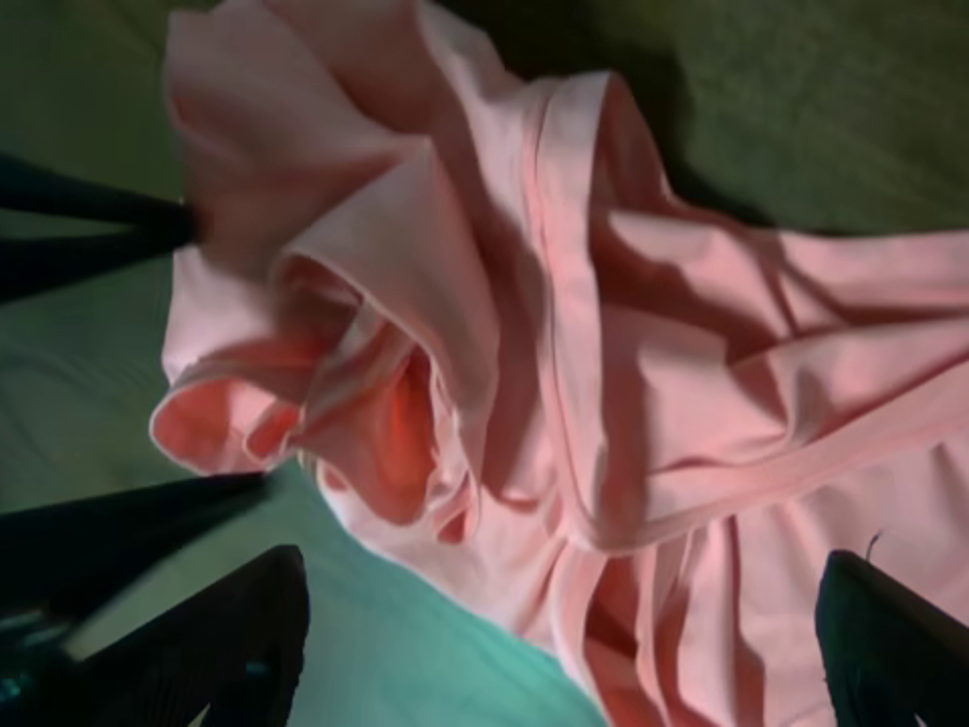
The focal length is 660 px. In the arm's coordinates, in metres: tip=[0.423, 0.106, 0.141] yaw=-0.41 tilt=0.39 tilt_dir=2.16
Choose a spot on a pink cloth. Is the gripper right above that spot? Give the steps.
Pink cloth: pixel (620, 396)
Where the gripper would land: (690, 391)
Gap right in the picture ≈ -0.022 m
Gap up in the picture ≈ -0.003 m
Picture right, in the arm's axes = (cos(yaw), sin(yaw)) = (cos(-0.41), sin(-0.41)) = (0.917, -0.399)
Picture up, in the arm's axes = (-sin(yaw), cos(yaw)) = (0.399, 0.917)
Move = gap right × picture right + gap up × picture up = -0.022 × (0.917, -0.399) + (-0.003) × (0.399, 0.917) = (-0.021, 0.006) m
New position = tip + move = (0.423, 0.106) + (-0.021, 0.006) = (0.402, 0.112) m
Distance to move = √((-0.021)² + 0.006²) = 0.022 m
Lined up (within 0.02 m)? 0.022 ≥ 0.02, so no
